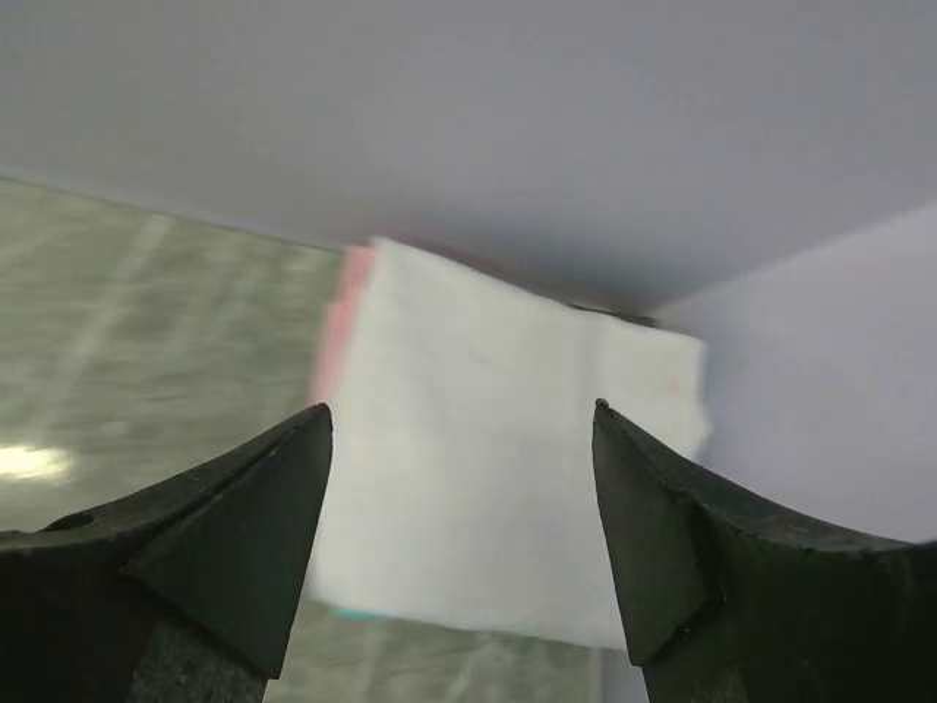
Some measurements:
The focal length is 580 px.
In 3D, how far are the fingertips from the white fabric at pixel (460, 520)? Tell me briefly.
Approximately 17.5 cm.
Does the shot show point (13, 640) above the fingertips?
No.
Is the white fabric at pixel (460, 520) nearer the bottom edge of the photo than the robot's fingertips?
Yes.
